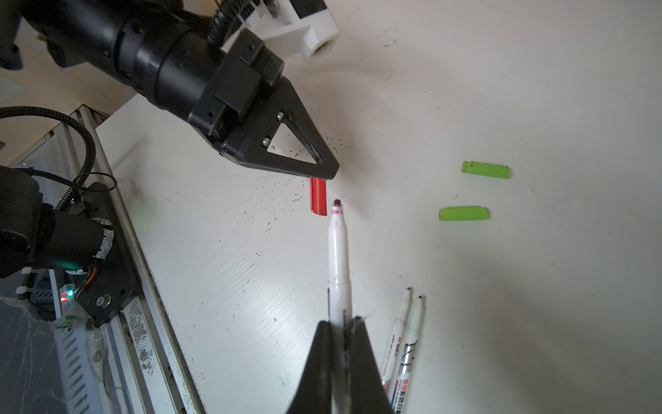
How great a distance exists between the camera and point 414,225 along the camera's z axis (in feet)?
0.785

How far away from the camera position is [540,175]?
0.757 ft

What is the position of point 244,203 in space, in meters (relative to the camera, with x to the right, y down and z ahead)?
(-0.113, 0.000, 0.293)

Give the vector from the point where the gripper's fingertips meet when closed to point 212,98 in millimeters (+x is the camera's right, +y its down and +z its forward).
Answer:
(-80, -114, 56)

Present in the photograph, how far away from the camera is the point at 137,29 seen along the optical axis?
15.0cm

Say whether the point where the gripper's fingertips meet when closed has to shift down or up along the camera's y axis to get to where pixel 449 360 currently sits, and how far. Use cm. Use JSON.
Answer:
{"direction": "down", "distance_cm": 7.3}

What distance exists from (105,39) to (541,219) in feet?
1.194

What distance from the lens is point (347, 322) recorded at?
0.283 ft

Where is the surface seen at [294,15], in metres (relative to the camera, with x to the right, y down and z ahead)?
(-0.032, -0.139, 0.184)

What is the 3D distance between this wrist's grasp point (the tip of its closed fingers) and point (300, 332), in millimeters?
152

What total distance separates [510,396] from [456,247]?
0.112 m

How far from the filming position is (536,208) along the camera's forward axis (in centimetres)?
22.1

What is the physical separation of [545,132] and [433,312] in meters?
0.212

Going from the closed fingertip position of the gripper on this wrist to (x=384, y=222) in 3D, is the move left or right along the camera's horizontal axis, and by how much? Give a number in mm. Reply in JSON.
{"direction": "right", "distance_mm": 52}

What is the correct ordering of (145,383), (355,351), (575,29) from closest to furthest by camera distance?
(355,351)
(145,383)
(575,29)

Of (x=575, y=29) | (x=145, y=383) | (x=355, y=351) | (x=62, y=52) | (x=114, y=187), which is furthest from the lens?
(x=114, y=187)

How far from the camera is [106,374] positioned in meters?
0.253

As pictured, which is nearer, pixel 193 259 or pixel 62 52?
pixel 62 52

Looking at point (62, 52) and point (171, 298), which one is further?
point (171, 298)

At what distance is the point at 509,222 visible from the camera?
22.2 cm

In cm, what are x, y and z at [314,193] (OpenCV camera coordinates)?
(-1.8, -0.9, 21.0)

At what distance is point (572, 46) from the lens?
10.72 inches

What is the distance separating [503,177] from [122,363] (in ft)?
1.472

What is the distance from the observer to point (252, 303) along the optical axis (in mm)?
248

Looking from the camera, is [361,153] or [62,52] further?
[361,153]

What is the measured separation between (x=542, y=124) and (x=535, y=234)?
0.382 feet

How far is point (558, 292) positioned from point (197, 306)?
1.157 feet
